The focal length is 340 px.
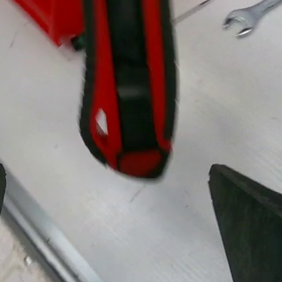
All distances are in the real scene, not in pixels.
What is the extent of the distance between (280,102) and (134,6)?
0.802 feet

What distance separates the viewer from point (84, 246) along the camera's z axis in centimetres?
34.6

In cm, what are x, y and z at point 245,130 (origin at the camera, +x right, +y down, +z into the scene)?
(9.5, -1.0, 32.5)

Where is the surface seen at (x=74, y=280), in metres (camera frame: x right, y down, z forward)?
(-0.066, 0.137, 0.341)

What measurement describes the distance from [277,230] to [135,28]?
3.03 inches

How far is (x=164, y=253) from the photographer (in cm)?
32.2

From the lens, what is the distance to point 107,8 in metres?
0.113

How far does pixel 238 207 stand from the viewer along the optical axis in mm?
123

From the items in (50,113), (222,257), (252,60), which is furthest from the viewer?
(50,113)

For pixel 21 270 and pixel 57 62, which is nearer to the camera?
pixel 21 270

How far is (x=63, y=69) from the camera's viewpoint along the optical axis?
0.402 meters

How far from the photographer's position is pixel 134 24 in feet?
0.384

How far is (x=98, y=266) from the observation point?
1.108 ft

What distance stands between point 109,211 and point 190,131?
113 millimetres

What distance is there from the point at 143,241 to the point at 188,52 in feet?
0.640

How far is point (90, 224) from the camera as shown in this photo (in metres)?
0.349

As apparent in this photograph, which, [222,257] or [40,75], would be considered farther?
[40,75]

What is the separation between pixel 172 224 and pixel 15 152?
201 mm

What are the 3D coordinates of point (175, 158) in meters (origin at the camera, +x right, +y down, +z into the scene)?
(0.033, 0.016, 0.338)

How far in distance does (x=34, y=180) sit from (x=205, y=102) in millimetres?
204

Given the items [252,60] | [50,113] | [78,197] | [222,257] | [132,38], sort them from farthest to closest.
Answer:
[50,113] → [78,197] → [252,60] → [222,257] → [132,38]

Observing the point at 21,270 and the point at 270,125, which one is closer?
the point at 270,125

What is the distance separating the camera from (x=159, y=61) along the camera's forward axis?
0.127 meters
